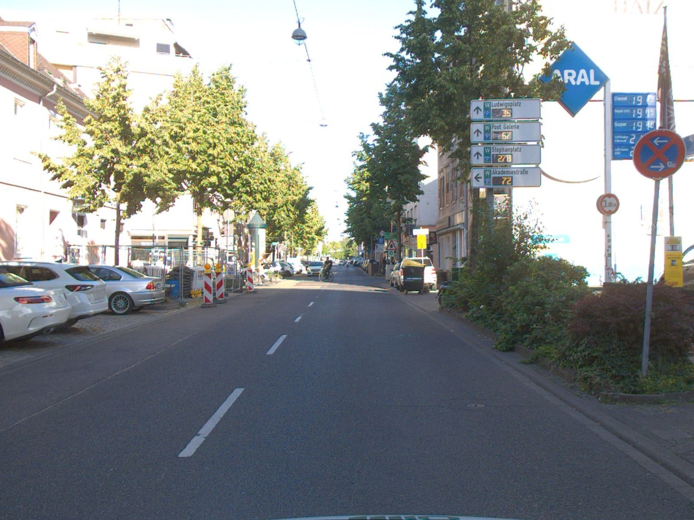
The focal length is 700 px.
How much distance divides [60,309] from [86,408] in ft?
19.5

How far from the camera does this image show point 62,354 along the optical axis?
12.4 meters

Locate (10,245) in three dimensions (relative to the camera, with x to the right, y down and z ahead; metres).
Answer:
(-12.34, -0.52, 26.08)

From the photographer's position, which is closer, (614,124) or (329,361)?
(329,361)

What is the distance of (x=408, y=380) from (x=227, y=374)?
2.50m

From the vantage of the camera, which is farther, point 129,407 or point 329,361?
point 329,361

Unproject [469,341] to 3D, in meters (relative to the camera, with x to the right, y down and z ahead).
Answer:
(2.41, 1.54, 13.77)

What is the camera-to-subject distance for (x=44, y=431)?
676 cm

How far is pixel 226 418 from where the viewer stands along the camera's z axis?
6960 millimetres

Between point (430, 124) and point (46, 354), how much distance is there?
10792 millimetres

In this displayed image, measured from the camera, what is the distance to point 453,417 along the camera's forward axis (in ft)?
23.0

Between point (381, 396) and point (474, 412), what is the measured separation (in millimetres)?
1260

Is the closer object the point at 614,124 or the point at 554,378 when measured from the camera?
the point at 554,378

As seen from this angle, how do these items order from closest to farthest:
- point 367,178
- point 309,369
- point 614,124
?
point 309,369 < point 614,124 < point 367,178

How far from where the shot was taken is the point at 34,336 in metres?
12.4

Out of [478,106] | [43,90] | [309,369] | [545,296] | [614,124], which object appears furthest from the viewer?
[43,90]

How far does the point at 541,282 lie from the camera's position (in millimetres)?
12421

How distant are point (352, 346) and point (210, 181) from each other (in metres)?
22.7

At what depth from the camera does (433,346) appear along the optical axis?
1288 centimetres

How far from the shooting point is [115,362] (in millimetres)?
11217

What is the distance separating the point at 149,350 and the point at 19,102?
1832 cm

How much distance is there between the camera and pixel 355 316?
64.7ft

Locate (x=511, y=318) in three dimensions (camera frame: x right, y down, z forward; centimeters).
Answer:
(330, 111, 1399)
